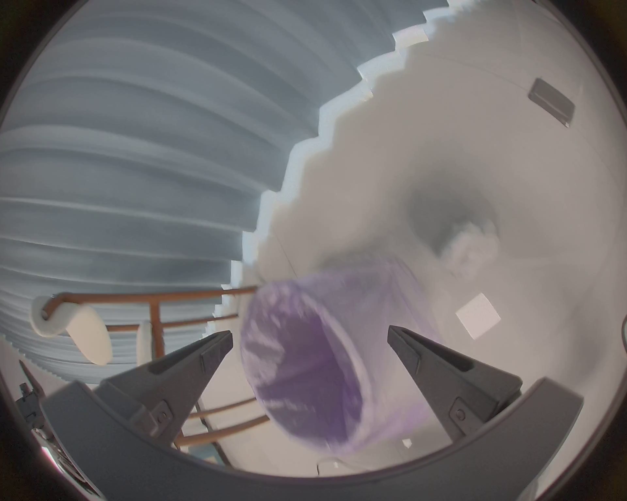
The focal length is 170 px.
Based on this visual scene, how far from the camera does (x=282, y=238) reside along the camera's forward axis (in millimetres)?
592

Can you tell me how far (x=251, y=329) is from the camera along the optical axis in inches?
8.13

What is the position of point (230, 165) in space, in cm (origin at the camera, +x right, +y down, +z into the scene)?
(-23.3, -24.1, 41.4)

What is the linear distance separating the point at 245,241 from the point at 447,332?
2.537ft

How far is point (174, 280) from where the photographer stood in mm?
622

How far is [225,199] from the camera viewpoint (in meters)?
0.543

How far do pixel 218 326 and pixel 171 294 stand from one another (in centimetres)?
78.4

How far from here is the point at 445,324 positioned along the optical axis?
245mm

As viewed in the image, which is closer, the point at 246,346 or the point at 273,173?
the point at 246,346

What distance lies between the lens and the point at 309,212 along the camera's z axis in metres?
0.511

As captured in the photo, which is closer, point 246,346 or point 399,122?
point 246,346

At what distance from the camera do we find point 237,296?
2.656ft

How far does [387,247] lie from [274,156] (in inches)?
17.96

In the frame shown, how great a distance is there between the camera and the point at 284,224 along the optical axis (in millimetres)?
591

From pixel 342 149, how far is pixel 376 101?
181 millimetres

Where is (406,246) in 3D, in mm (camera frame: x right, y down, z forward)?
(188, -10, 312)

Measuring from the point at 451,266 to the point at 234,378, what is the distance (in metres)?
1.250

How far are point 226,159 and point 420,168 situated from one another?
1.602 feet

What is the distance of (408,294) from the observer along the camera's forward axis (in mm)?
294

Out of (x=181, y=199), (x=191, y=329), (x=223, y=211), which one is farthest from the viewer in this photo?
(x=191, y=329)

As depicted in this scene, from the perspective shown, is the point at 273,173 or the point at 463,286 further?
the point at 273,173

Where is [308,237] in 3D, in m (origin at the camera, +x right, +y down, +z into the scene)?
(-0.013, -0.041, 0.504)

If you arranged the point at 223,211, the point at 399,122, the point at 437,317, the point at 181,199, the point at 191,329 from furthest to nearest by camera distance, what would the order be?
the point at 191,329 → the point at 223,211 → the point at 181,199 → the point at 399,122 → the point at 437,317
